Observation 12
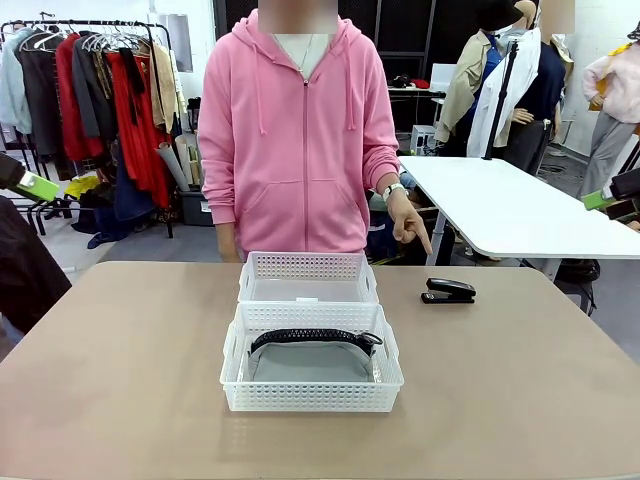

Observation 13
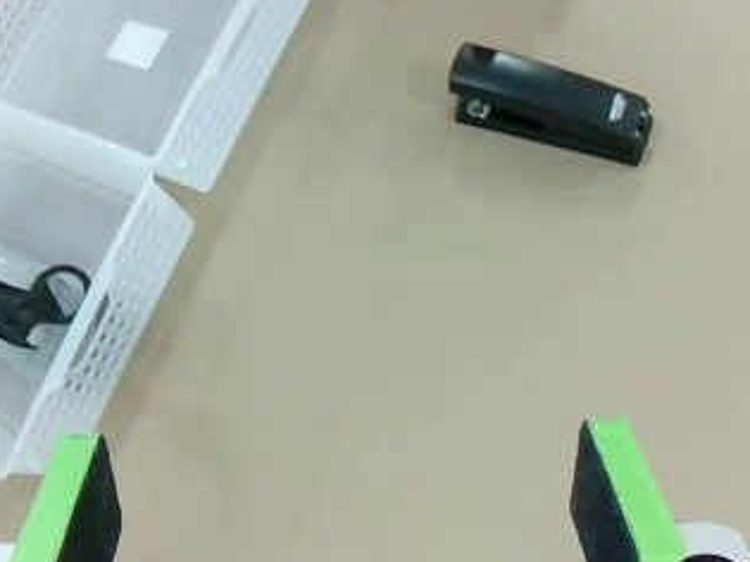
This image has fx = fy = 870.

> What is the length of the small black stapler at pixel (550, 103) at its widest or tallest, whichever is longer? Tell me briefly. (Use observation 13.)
Looks like 0.119 m.
